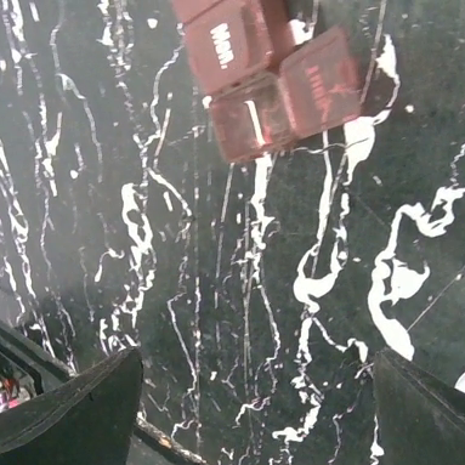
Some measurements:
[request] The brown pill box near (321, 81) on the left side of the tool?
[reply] Nope
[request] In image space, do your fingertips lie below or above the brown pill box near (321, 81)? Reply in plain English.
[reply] In the picture, the fingertips are below the brown pill box near (321, 81).
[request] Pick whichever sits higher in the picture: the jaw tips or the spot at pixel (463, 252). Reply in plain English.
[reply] In the picture, the spot at pixel (463, 252) appears higher than the jaw tips.
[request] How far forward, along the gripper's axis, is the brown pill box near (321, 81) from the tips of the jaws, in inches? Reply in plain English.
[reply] The brown pill box near (321, 81) is 2.9 in ahead.
